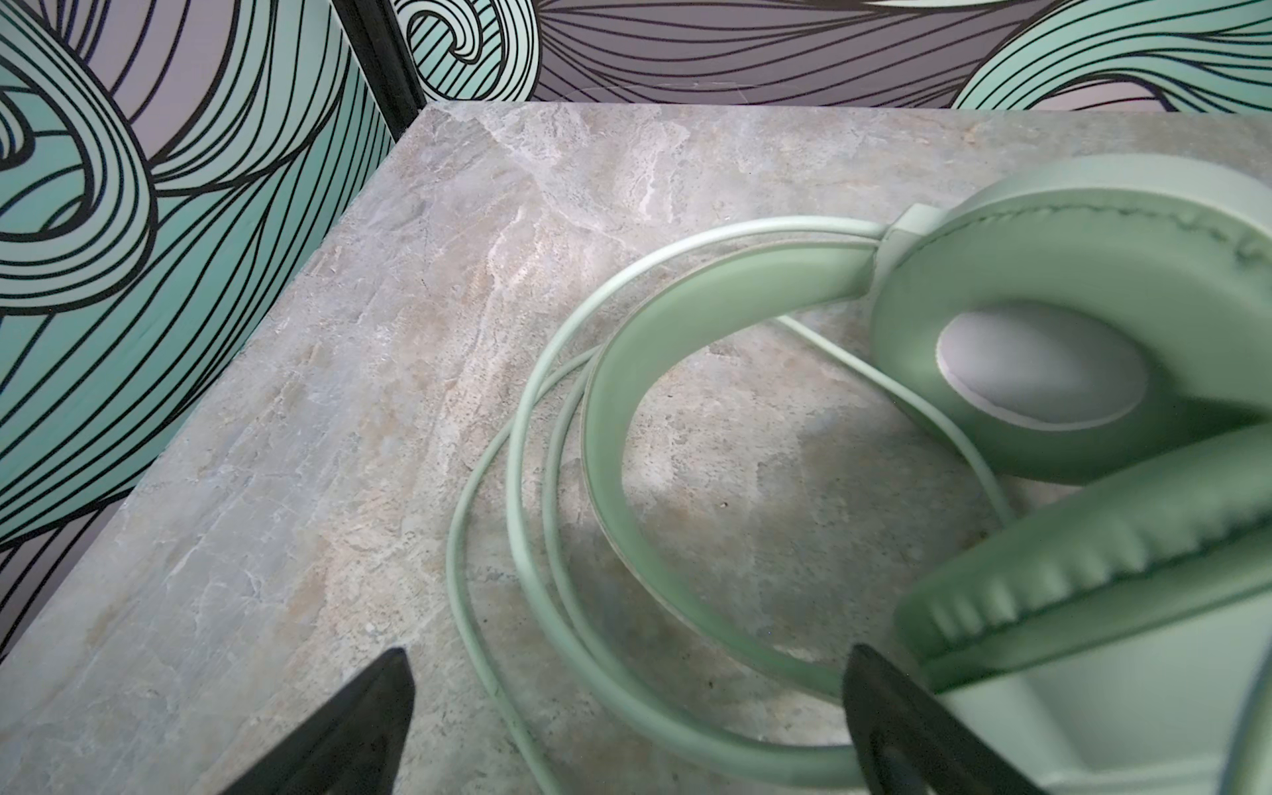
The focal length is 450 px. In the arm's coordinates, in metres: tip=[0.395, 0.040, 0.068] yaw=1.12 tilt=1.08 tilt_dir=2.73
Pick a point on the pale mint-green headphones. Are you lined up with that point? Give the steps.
Pale mint-green headphones: pixel (1070, 318)
Spot straight below the gripper: (636, 695)
Offset right in the picture ~ 0.125 m
Offset up in the picture ~ 0.077 m
Picture right, in the arm's axes = (cos(yaw), sin(yaw)) = (cos(1.12), sin(1.12)) = (0.436, 0.900)
Picture up, in the arm's axes = (-sin(yaw), cos(yaw)) = (-0.900, 0.436)
Move = offset right * picture right + offset up * picture up = 0.125 * (0.436, 0.900) + 0.077 * (-0.900, 0.436) = (-0.015, 0.146) m
Target = tip + move = (0.395, 0.040) + (-0.015, 0.146) = (0.380, 0.186) m
Distance to move = sqrt((-0.015)**2 + 0.146**2) = 0.147 m
Lined up (within 0.02 m)? 0.147 >= 0.02, so no
